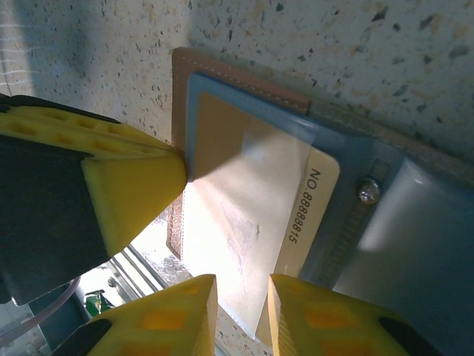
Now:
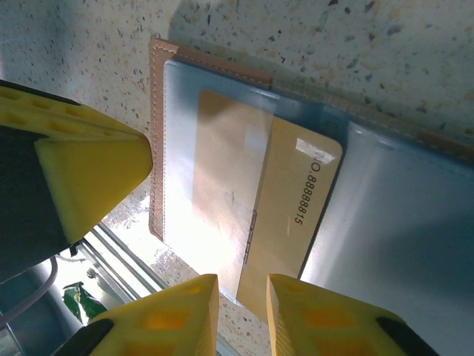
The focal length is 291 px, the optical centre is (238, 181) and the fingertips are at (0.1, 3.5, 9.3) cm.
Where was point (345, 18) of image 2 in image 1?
[393, 36]
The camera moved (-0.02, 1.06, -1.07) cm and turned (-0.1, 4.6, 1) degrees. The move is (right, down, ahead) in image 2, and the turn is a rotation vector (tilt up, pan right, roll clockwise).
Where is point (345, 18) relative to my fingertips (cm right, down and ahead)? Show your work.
Same point in image 1: (393, 36)
Lens distortion: small
Corrected for the turn = (393, 36) rotated by (0.1, -4.6, -1) degrees = (362, 38)
Shift in y = 38 - 18 = 20 px
Pixels from centre = 38 - 181 = -143 px
Depth = (focal length × move down - pixels from centre × move ahead) / shift = (291 × 1.06 - (-143) × (-1.07)) / 20 = (308.46 - 153.01) / 20 = 155.45 / 20 = 7.8 cm
Right of the camera = (x - centre x) × depth / focal length = (345 - 238) × 7.8 / 291 = 2.9 cm
Down from the camera = (y - centre y) × depth / focal length = (18 - 181) × 7.8 / 291 = -4.4 cm
From the fingertips = (right, down, depth) - fingertips = (2.9, -4.4, 7.8) - (0.1, 3.5, 9.3) = (2.8, -7.9, -1.5) cm
Would closing now pinch that exact spot? no
